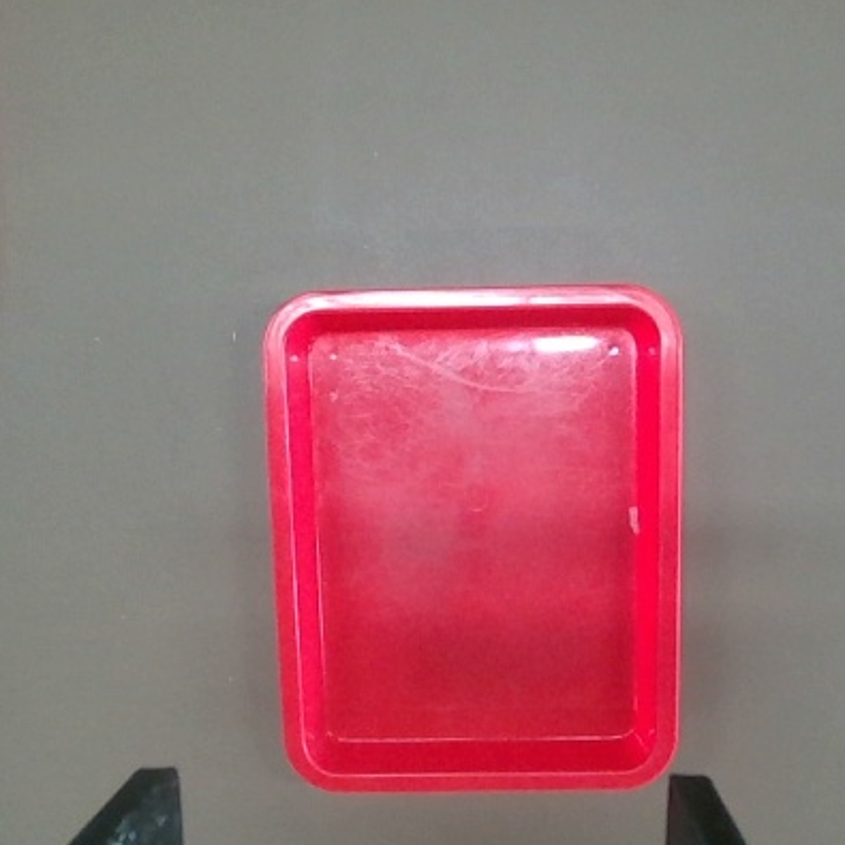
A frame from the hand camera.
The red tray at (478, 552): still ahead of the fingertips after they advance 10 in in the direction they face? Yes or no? yes
